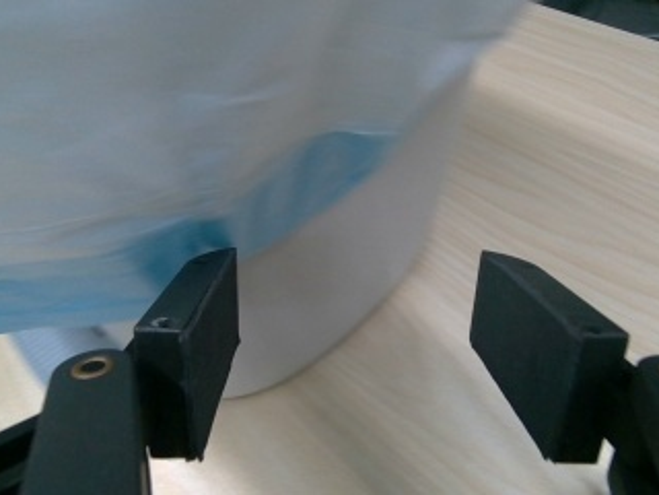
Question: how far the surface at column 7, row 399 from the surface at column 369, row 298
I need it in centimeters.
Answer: 17.1 cm

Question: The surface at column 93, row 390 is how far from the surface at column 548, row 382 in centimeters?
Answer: 7.2 cm

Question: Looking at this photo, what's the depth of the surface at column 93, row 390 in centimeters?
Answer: 6.0 cm

